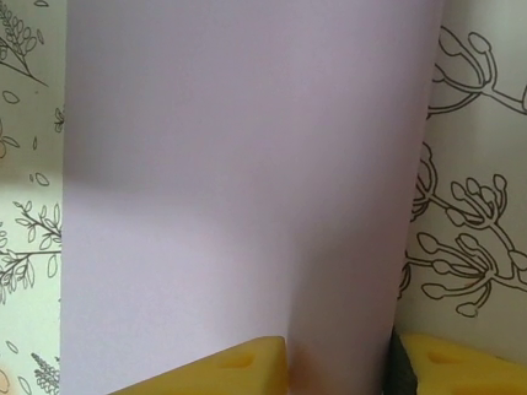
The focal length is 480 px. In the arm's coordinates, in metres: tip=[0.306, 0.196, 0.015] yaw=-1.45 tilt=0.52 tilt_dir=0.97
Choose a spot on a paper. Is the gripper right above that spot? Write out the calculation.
Paper: pixel (246, 125)
Spot straight below the gripper: (345, 351)
Error right in the picture: about -0.022 m
Error up in the picture: about 0.045 m
Picture right, in the arm's axes = (cos(yaw), sin(yaw)) = (cos(-1.45), sin(-1.45)) = (0.121, -0.993)
Picture up, in the arm's axes = (-sin(yaw), cos(yaw)) = (0.993, 0.121)
Move = error right * picture right + error up * picture up = -0.022 * (0.121, -0.993) + 0.045 * (0.993, 0.121) = (0.042, 0.027) m
New position = tip + move = (0.306, 0.196) + (0.042, 0.027) = (0.348, 0.223) m
Length of the move = sqrt(0.042^2 + 0.027^2) = 0.050 m
Lined up (within 0.02 m)? 0.050 >= 0.02, so no
